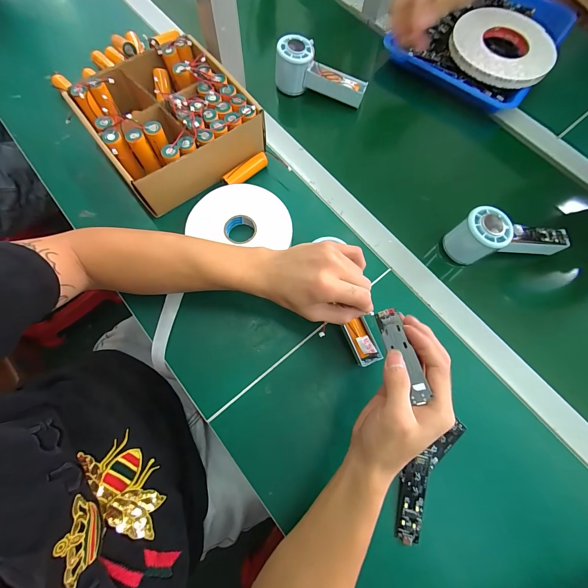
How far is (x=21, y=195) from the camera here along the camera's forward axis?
0.686 m

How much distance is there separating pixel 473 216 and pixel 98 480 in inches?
20.27

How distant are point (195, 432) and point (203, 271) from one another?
0.250 metres

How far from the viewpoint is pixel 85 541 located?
0.224 meters

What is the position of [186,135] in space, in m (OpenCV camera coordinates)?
(-0.132, -0.195, 0.345)

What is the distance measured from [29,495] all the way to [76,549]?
0.068 meters

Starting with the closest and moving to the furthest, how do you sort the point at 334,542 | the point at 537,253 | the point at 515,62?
the point at 334,542
the point at 537,253
the point at 515,62

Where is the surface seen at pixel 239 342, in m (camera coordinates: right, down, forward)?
(-0.067, 0.060, 0.345)

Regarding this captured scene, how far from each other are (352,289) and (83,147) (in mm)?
451

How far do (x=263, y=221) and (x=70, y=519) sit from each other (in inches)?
13.32

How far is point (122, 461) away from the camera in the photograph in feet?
0.989

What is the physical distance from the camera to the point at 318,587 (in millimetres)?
229

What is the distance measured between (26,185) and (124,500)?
2.579 feet

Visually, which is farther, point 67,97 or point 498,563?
point 67,97

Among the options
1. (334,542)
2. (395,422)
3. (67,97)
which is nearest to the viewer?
(395,422)

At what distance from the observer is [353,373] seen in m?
0.335

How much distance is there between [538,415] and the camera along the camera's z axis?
0.328 meters

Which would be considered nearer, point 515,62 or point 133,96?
point 133,96

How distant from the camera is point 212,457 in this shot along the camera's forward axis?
0.390 metres

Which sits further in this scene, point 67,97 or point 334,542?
point 67,97

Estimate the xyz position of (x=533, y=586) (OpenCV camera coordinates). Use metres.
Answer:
(0.243, 0.297, 0.284)

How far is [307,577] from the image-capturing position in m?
0.235

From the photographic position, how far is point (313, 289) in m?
0.250
